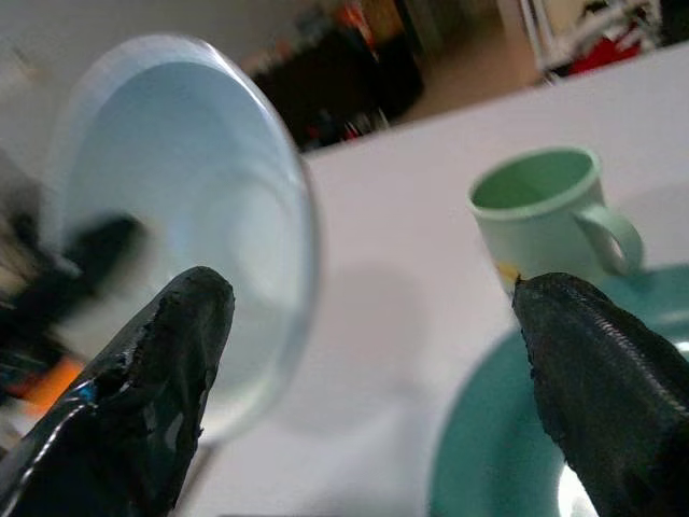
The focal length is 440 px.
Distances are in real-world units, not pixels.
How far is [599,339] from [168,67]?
0.188 meters

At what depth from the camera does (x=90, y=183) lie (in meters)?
0.224

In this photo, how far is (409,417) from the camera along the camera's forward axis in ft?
0.899

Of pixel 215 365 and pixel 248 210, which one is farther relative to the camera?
pixel 248 210

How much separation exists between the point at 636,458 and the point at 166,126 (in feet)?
0.695

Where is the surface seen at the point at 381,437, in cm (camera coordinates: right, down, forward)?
(2.6, 11.6, 27.3)

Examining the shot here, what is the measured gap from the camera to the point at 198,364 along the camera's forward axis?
0.078 meters

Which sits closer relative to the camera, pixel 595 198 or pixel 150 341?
pixel 150 341

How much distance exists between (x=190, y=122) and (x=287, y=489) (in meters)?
0.228

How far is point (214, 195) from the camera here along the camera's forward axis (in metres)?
0.212

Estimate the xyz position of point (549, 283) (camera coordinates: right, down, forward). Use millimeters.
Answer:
(43, 6, 88)

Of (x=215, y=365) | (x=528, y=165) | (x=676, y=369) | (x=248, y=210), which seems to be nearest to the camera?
(x=676, y=369)

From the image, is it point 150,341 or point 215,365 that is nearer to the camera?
point 150,341

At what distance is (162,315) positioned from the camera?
72mm

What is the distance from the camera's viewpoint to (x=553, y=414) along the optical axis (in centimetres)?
8.3

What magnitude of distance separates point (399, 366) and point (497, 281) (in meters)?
0.102

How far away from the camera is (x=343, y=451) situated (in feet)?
0.915

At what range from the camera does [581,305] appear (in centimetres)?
7.7

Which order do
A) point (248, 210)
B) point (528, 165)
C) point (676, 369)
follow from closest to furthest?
point (676, 369) < point (248, 210) < point (528, 165)

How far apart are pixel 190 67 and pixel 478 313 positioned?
245 mm

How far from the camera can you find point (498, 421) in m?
0.221

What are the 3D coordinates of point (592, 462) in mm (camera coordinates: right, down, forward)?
(43, 35, 73)
